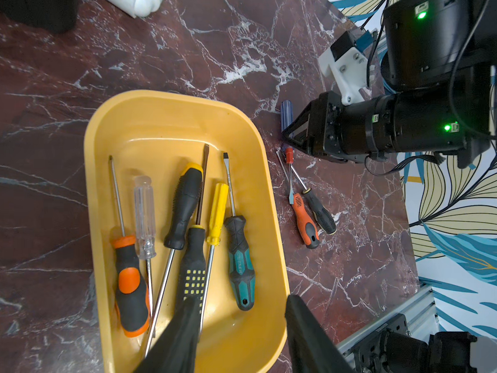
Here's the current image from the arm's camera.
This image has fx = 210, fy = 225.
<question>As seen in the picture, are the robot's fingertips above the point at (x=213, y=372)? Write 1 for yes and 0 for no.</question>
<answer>1.</answer>
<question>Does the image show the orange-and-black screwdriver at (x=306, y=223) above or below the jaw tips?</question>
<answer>Above.</answer>
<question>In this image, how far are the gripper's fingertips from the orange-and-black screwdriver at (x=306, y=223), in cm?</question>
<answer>24.4 centimetres.</answer>
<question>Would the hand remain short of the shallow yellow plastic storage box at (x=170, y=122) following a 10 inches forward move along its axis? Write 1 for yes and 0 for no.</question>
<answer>0</answer>
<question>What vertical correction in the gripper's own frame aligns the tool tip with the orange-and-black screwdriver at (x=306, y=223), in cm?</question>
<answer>Down by 10.3 centimetres.</answer>
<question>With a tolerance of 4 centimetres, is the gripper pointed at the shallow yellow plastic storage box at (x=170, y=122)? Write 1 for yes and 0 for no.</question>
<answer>0</answer>
